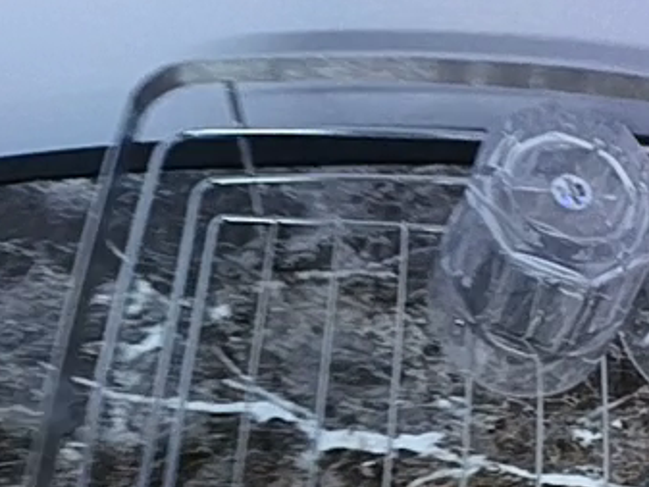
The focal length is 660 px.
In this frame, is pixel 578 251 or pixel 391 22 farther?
pixel 391 22

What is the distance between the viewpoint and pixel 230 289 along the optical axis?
0.318m

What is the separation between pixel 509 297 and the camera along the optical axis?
0.692ft

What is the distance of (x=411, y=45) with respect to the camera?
12.44 inches

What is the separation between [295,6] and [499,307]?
0.552 feet

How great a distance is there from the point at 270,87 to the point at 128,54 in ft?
0.251

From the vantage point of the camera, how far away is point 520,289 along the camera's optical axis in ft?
0.663

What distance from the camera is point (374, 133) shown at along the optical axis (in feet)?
1.182

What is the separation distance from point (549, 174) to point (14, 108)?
0.296m

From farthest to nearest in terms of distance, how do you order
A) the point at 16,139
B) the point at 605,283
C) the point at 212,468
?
1. the point at 16,139
2. the point at 212,468
3. the point at 605,283

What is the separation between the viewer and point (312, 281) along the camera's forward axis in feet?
1.037

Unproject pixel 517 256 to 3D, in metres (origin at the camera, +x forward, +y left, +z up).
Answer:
(0.194, -0.058, -0.003)

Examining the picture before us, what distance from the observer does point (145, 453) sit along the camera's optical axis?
28.0 cm

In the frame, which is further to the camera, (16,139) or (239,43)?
(16,139)

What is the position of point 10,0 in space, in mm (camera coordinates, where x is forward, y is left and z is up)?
(285, 149, 124)

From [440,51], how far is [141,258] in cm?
18.5

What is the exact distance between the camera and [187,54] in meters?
0.323

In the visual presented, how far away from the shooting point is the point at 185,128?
36.7cm

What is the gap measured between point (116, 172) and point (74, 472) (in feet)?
0.488

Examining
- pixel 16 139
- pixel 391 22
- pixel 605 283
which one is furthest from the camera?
pixel 16 139

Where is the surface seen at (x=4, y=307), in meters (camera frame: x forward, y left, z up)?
(0.324, 0.171, -0.032)

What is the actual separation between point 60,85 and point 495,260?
0.845 feet

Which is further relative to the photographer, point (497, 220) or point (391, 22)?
point (391, 22)
